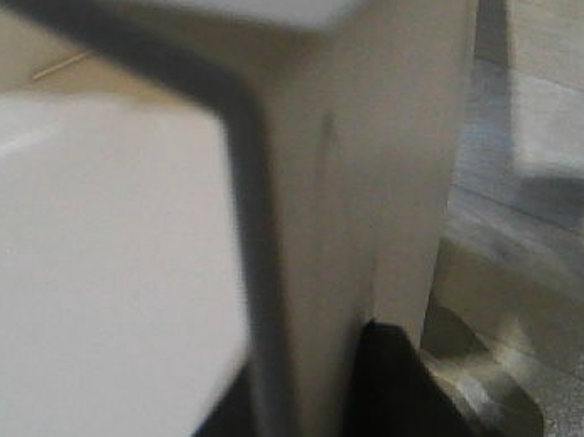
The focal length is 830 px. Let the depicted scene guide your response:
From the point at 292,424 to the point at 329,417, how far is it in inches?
0.86

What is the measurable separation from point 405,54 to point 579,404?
723mm

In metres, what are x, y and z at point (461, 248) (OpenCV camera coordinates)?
(0.163, 0.029, 0.800)

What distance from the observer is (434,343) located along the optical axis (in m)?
0.81

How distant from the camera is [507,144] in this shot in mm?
780

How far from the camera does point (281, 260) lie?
6.6cm

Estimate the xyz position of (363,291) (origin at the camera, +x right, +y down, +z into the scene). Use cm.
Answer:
(0.9, 1.0, 11.0)

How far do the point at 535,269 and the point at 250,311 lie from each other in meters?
0.74

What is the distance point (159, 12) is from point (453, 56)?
105 millimetres

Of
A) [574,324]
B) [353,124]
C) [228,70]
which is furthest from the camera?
[574,324]

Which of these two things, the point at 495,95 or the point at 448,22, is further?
the point at 495,95

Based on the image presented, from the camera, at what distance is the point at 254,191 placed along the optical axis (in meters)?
0.06

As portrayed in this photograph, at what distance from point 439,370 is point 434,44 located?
0.69 meters

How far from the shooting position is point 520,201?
77.8 centimetres

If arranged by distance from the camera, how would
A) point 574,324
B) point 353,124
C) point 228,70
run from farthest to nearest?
point 574,324, point 353,124, point 228,70

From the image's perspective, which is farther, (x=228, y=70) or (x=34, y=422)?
(x=34, y=422)

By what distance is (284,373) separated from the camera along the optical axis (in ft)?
0.33

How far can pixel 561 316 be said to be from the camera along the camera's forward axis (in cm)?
76.3

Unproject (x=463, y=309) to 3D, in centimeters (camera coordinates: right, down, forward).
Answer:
(16.4, 8.7, 79.8)

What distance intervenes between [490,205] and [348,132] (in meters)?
0.73

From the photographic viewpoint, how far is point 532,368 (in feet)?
2.54

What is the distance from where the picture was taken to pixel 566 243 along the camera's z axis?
76.1 centimetres
